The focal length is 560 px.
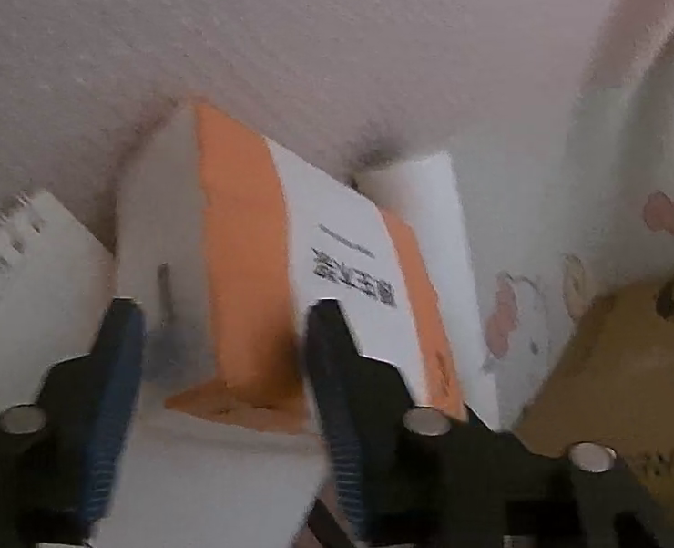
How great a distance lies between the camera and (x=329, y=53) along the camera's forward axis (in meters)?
0.19

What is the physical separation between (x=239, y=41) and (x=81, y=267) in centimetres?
8.5

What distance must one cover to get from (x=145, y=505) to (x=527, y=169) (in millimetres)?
349

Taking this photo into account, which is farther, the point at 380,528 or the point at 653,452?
the point at 653,452

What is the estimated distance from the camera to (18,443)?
0.07 meters

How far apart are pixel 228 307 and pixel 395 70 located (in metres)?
0.15

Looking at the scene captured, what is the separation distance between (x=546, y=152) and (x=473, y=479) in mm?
397

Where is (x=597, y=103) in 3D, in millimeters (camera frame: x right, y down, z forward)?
(233, -135, 436)

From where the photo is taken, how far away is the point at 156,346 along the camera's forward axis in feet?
0.42

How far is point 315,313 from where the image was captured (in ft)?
0.39

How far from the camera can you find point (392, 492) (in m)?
0.08

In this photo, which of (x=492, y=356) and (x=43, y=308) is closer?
(x=43, y=308)

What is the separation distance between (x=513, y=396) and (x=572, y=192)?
20.4 centimetres

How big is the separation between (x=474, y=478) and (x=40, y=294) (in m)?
0.12

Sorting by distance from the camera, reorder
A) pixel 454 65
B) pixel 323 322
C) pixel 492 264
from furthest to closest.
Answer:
1. pixel 492 264
2. pixel 454 65
3. pixel 323 322

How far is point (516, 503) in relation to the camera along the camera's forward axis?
79 millimetres

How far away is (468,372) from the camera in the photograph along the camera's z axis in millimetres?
247

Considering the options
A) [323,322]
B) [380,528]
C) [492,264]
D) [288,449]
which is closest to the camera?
[380,528]

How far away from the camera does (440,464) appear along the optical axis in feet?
0.26

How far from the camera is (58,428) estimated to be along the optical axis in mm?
79

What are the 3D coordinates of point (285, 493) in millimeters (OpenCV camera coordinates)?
(-16, 82, 196)

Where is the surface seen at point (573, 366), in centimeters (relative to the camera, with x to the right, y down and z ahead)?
(17.9, 7.4, 39.5)

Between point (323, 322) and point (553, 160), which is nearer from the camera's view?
point (323, 322)
